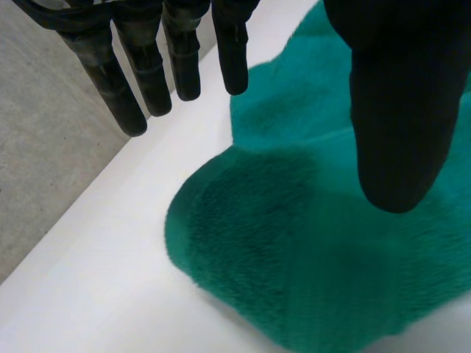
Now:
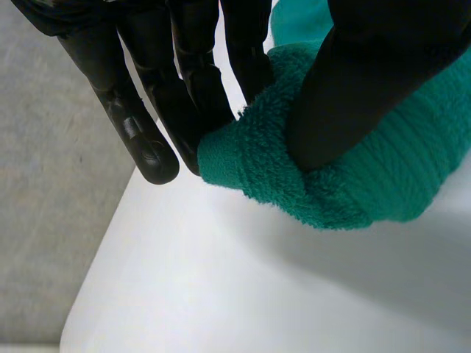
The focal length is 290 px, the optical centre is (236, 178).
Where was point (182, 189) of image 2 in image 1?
[101, 250]
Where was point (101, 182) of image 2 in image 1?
[17, 222]
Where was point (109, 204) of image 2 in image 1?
[18, 249]
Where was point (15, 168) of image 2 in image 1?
out of view
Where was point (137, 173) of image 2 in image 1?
[64, 218]
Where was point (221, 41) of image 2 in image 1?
[191, 102]
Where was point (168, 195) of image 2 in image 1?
[84, 254]
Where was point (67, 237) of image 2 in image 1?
out of view
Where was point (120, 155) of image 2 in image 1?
[51, 195]
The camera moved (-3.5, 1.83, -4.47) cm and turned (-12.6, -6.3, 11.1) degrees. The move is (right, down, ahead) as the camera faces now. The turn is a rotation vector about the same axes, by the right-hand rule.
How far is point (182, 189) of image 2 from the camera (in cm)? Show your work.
In image 1: (101, 250)
Lens distortion: small
Without the rotation = (101, 250) rotated by (12.6, 6.3, -11.1) degrees = (151, 203)
Parallax in x = 151 - 182 = -31 px
Pixels from centre = 151 - 236 = -85 px
Depth = (focal length * move right - pixels from centre * move ahead) / parallax = (290 * (-3.5) - (-85) * (-4.47)) / (-31) = (-1015 - 379.95) / (-31) = -1394.95 / (-31) = 45.0 cm
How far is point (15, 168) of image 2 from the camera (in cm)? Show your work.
In image 1: out of view, so can't triangulate
Estimated depth ≈ 49.6 cm
